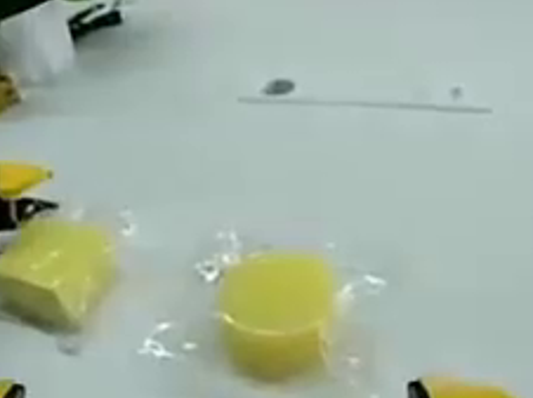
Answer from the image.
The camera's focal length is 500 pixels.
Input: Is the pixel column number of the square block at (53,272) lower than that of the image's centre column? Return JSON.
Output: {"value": "yes"}
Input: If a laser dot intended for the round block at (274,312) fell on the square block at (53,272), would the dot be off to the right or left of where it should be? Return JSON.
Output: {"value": "left"}
